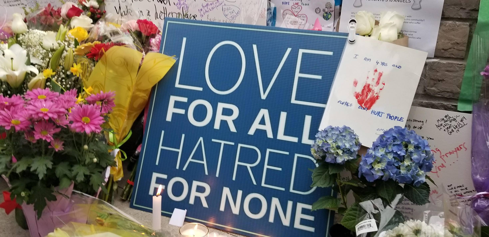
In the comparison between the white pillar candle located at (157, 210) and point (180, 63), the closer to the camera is the white pillar candle located at (157, 210).
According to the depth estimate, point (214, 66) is 121 centimetres from the camera.
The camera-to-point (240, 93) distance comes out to 117 centimetres.
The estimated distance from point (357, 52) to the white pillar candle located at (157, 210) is 66 centimetres.
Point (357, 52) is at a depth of 110 centimetres.
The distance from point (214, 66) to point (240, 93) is 11 centimetres.
